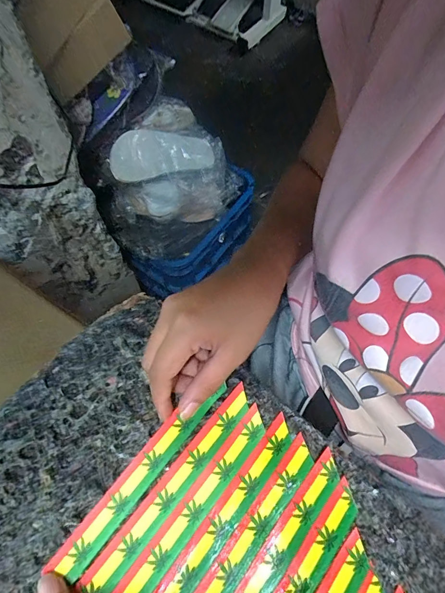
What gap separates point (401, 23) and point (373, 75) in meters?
0.03

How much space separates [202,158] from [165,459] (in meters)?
0.66

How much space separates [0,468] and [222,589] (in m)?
0.17

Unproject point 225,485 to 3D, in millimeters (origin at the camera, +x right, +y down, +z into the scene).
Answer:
(2, 132, 232)

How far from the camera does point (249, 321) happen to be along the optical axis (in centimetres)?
23.2

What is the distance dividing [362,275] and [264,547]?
19.2 cm

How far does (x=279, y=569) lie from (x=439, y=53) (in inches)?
12.16

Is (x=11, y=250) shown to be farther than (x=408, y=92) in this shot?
Yes

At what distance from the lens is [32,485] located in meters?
0.23

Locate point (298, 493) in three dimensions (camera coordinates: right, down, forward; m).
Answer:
(0.053, 0.138, 0.230)

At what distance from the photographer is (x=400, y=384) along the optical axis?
0.779ft

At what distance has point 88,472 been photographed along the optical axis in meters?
0.24

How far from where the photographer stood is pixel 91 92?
62.6 cm

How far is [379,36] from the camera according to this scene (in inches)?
8.05

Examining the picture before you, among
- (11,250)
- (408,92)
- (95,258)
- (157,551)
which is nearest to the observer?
(408,92)

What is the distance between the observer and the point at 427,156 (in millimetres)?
188

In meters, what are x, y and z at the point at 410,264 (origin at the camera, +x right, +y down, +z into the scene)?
(0.115, -0.019, 0.205)

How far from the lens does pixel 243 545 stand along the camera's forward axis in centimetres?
21.6

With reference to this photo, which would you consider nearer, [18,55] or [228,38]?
[18,55]

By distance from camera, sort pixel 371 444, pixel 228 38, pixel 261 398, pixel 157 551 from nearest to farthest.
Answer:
pixel 157 551
pixel 261 398
pixel 371 444
pixel 228 38

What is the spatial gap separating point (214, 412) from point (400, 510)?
146mm

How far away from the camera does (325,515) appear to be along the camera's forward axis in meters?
0.22

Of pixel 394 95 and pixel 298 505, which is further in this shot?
pixel 298 505
